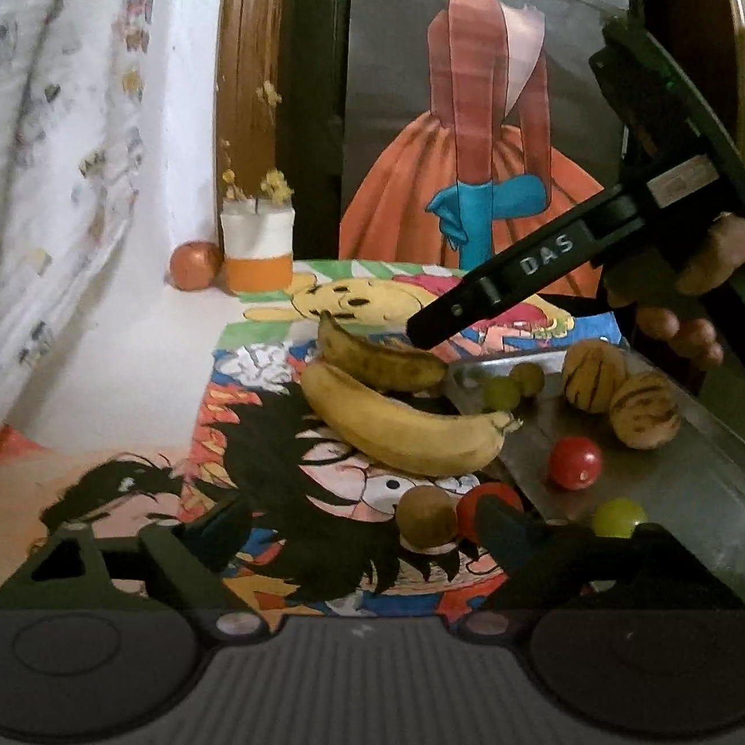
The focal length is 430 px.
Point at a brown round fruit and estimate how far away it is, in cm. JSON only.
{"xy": [427, 521], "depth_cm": 17.3}
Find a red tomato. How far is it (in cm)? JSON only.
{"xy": [574, 456], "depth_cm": 20.3}
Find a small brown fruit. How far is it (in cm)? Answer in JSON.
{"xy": [593, 365], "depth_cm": 25.8}
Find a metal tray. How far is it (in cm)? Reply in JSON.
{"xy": [708, 487], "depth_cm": 20.5}
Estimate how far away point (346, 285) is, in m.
0.49
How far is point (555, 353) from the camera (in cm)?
32.9
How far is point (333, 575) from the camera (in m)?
0.16
